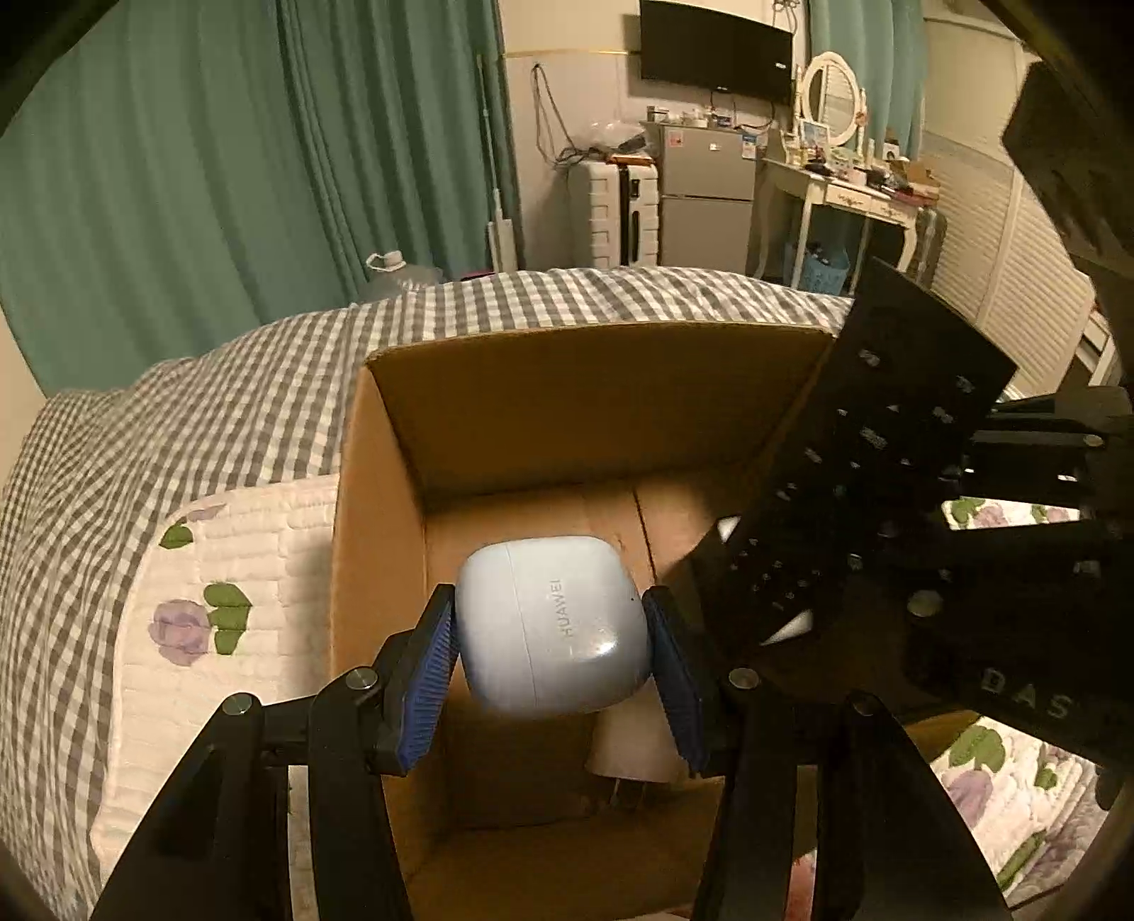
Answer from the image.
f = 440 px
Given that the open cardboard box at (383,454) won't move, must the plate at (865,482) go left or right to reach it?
Left.

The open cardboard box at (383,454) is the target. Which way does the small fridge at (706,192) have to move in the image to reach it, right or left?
Left.

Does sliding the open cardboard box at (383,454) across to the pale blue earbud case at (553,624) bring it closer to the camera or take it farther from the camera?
Closer.

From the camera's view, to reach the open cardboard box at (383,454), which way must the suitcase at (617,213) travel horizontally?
Left.

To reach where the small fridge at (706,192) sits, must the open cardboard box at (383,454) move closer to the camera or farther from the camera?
Farther.

